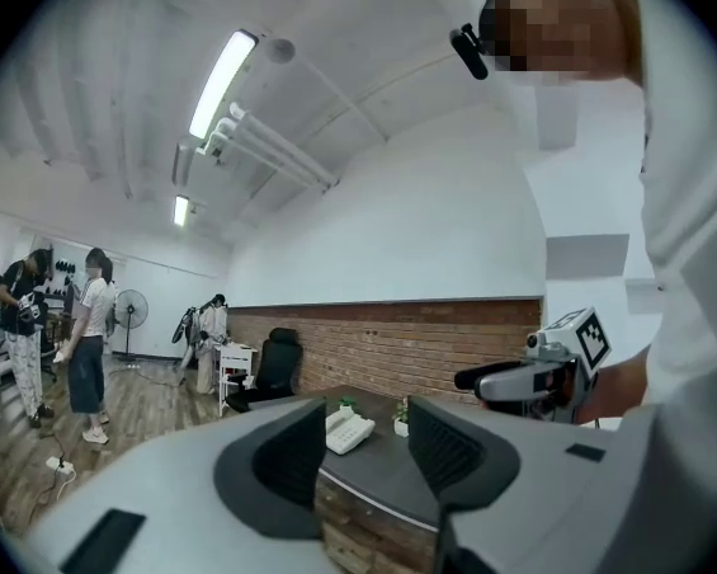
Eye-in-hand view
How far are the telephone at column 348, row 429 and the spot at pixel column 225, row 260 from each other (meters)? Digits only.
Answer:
5.00
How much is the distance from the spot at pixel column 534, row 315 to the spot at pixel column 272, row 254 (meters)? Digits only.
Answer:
2.93
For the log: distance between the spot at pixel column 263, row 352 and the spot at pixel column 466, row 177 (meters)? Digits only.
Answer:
2.41
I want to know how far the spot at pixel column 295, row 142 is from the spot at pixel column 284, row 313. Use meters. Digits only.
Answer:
2.01
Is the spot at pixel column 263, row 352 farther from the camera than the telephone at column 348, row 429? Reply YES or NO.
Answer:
YES
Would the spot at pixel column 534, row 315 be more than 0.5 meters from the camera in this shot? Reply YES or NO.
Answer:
YES
